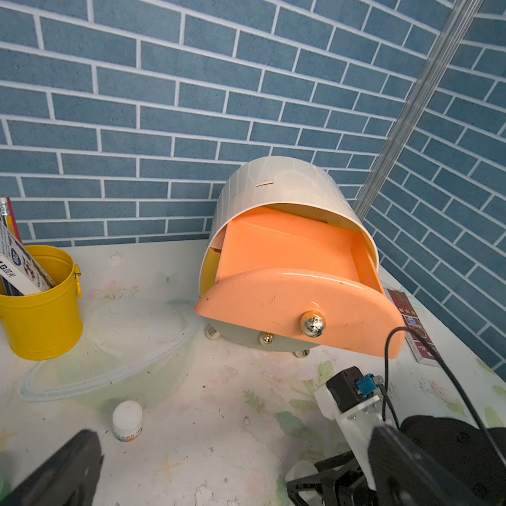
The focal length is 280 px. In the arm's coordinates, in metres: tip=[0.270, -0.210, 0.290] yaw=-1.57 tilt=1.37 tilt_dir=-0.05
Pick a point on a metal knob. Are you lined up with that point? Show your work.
Metal knob: pixel (313, 322)
Going straight down, the gripper lands: below the image
Error right in the image: about 0.093 m
Error up in the image: about 0.132 m
Image right, in the arm's axes = (cos(yaw), sin(yaw)) = (cos(-1.57), sin(-1.57)) = (0.001, -1.000)
Image up, in the arm's axes = (-sin(yaw), cos(yaw)) = (1.000, 0.001)
Move = error right * image right + error up * image up = 0.093 * (0.001, -1.000) + 0.132 * (1.000, 0.001) = (0.132, -0.093) m
Goal = tip + move = (0.270, -0.210) + (0.132, -0.093) = (0.402, -0.303) m
Distance to move = sqrt(0.132^2 + (-0.093)^2) = 0.161 m
Lined up (within 0.02 m)? 0.161 >= 0.02, so no
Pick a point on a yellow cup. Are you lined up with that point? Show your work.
Yellow cup: pixel (40, 318)
Going straight down, the gripper lands: below the image
Error right in the image: about -0.192 m
Error up in the image: about 0.194 m
Image right, in the arm's axes = (cos(yaw), sin(yaw)) = (cos(-1.57), sin(-1.57)) = (0.001, -1.000)
Image up, in the arm's axes = (-sin(yaw), cos(yaw)) = (1.000, 0.001)
Move = error right * image right + error up * image up = -0.192 * (0.001, -1.000) + 0.194 * (1.000, 0.001) = (0.194, 0.192) m
Goal = tip + move = (0.270, -0.210) + (0.194, 0.192) = (0.464, -0.018) m
Distance to move = sqrt(0.194^2 + 0.192^2) = 0.273 m
Lined up (within 0.02 m)? 0.273 >= 0.02, so no
